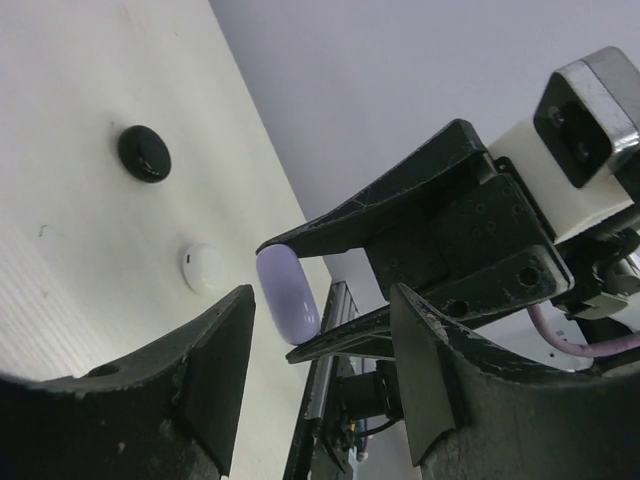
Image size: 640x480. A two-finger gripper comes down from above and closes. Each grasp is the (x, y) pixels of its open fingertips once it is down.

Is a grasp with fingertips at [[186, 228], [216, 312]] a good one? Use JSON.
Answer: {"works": true}

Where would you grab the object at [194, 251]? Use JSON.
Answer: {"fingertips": [[186, 235], [212, 307]]}

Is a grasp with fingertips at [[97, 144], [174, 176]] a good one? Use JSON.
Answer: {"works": true}

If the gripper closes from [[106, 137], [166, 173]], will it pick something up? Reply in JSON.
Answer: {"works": true}

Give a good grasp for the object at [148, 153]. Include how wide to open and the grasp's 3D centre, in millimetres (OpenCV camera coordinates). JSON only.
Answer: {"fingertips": [[115, 118], [161, 194]], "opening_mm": 70, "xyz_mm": [-157, -69, 327]}

